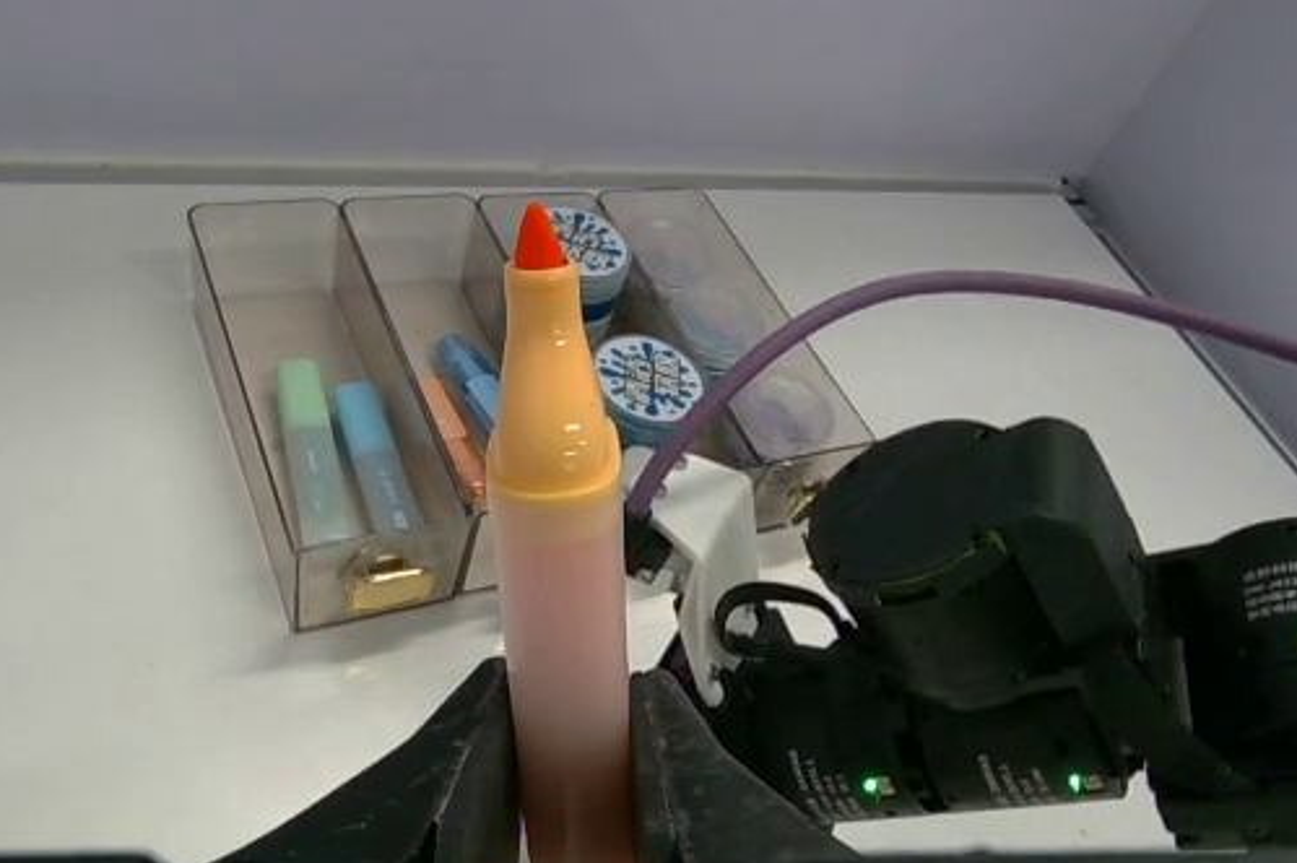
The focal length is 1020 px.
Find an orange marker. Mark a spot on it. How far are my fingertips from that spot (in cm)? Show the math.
Where the fingertips would meet: pixel (577, 685), depth ~ 14.9 cm
Orange marker: pixel (554, 456), depth ~ 10.2 cm
Forward = object depth - fingertip depth = 10.2 - 14.9 = -4.7 cm
Right of the fingertips ~ 0.0 cm
Down from the fingertips ~ -2.8 cm
Distance = sqrt(forward**2 + right**2 + down**2) = sqrt((-4.7)**2 + 0.0**2 + (-2.8)**2) = 5.5 cm
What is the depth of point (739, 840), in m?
0.082
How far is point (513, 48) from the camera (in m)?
0.667
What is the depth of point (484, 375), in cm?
56.5
